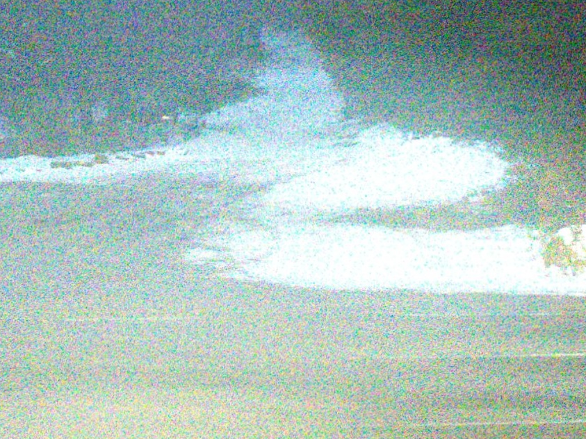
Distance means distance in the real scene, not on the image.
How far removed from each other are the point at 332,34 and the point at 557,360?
1090 inches

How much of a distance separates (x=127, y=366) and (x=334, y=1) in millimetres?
27850

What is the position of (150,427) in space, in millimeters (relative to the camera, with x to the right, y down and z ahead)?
(-727, 1054, 12135)

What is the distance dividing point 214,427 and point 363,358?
3562 mm

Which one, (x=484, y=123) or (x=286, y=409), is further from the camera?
(x=484, y=123)

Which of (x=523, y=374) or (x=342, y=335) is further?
(x=342, y=335)

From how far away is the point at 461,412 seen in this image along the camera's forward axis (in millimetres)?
12568

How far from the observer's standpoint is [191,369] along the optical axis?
49.1ft

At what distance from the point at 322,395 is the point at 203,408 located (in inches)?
38.1

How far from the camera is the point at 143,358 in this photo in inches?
603

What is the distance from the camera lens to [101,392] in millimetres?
13570

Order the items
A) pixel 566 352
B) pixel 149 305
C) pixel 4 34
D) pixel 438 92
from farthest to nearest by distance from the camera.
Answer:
pixel 4 34 > pixel 438 92 > pixel 149 305 > pixel 566 352

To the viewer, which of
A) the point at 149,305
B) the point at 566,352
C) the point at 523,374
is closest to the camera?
the point at 523,374

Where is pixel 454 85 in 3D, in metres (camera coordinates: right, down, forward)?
(2.76, -2.27, 40.79)

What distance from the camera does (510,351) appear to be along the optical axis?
16.2 m

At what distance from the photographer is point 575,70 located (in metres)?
40.3

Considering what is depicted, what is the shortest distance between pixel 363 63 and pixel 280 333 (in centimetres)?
2401

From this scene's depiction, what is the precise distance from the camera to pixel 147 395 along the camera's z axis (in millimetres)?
13532

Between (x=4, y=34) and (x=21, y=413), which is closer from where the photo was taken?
(x=21, y=413)

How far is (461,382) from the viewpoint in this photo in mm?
14231

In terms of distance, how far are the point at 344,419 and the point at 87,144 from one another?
64.8 meters

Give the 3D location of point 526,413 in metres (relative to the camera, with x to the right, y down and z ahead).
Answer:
(1.23, 1.02, 12.61)

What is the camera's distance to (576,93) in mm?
40662
